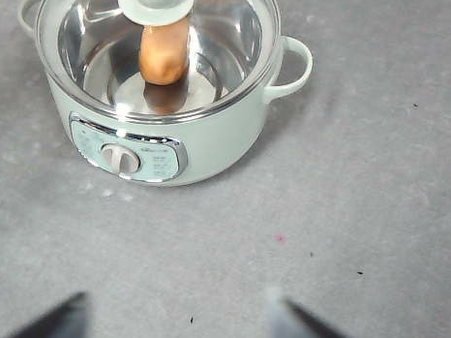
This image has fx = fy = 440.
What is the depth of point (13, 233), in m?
0.486
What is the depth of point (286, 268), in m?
0.466
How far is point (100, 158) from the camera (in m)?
0.436
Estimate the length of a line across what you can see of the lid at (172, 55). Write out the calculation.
True size ≈ 22.1 cm
Opposite edges: (41, 55), (272, 55)
Apparent size = 272 − 41 = 231 px
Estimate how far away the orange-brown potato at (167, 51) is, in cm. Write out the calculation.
True size ≈ 5.0 cm
Opposite edges: (140, 51), (187, 51)
Apparent size = 187 − 140 = 47 px
Distance = focal length × true size / apparent size = 440 × 5.0 / 47 = 46.8 cm
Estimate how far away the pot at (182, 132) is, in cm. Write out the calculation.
True size ≈ 24.1 cm
Opposite edges: (49, 86), (303, 86)
Apparent size = 303 − 49 = 254 px
Distance = focal length × true size / apparent size = 440 × 24.1 / 254 = 41.7 cm
